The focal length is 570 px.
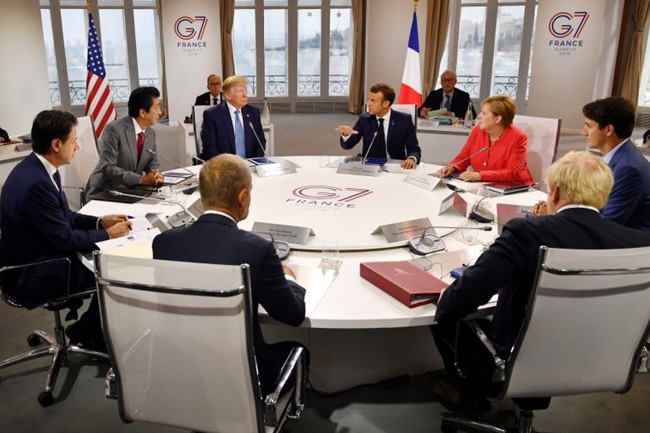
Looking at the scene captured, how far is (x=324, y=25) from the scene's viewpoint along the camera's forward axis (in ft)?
39.2

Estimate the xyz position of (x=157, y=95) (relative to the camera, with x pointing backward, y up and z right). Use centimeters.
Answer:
(-389, 83, -115)

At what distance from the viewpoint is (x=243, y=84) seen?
14.9 ft

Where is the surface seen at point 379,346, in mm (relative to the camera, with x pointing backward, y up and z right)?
(-2626, -603, 250)

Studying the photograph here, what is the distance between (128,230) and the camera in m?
2.73

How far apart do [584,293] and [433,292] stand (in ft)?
1.69

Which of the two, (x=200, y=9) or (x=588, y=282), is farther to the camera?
(x=200, y=9)

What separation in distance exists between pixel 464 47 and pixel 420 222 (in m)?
9.55

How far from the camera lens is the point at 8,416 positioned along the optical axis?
8.26 ft

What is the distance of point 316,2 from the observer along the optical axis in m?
11.9

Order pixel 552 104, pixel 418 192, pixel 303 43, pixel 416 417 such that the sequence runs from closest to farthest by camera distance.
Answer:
pixel 416 417 → pixel 418 192 → pixel 552 104 → pixel 303 43

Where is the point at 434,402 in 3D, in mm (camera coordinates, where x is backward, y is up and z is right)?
(-2626, -861, 508)

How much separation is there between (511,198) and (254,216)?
1616 millimetres

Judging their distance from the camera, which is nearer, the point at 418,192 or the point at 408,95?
the point at 418,192

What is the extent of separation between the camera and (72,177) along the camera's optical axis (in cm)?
414

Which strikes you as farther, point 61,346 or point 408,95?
point 408,95

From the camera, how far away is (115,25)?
1156 centimetres

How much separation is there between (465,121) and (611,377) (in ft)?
16.1

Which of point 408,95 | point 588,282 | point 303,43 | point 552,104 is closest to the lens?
point 588,282

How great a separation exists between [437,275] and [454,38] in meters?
9.94

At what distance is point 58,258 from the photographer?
2569mm

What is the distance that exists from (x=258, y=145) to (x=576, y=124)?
6.63 metres

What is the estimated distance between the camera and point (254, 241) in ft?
5.58
